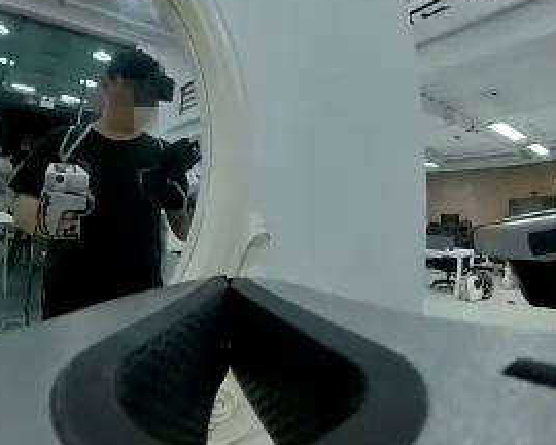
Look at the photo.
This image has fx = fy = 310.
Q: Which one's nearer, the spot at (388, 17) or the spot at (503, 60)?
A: the spot at (388, 17)
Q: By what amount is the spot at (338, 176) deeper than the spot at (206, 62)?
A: 21.4 centimeters
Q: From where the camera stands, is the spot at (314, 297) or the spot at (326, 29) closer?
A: the spot at (314, 297)
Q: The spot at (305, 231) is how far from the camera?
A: 51.3 centimeters
